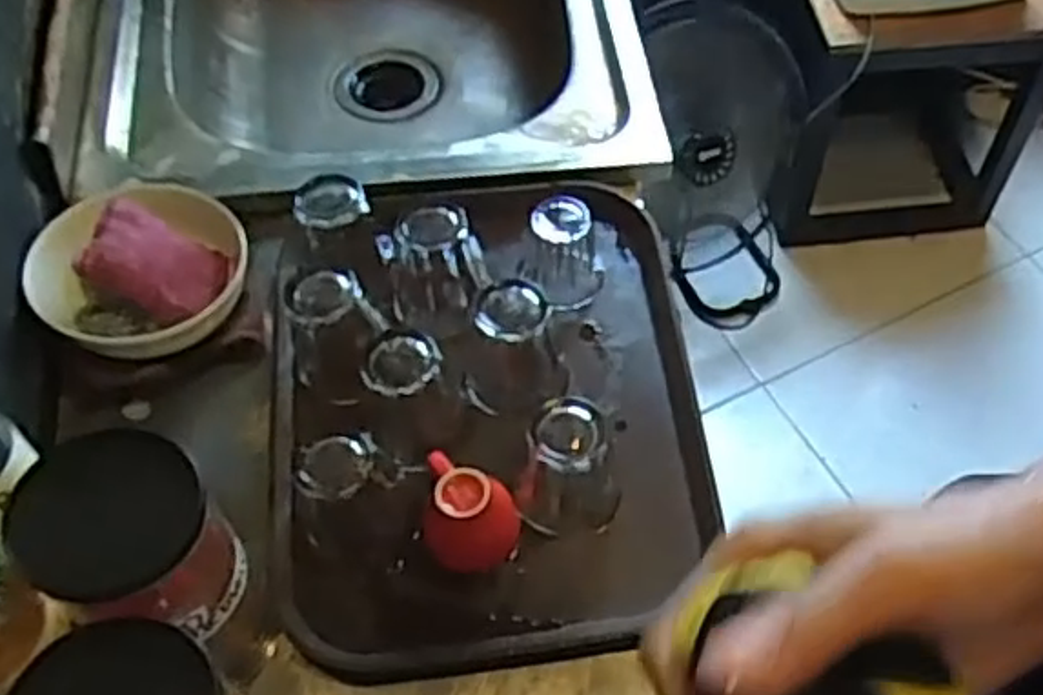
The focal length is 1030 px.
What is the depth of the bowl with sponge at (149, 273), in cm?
74.8
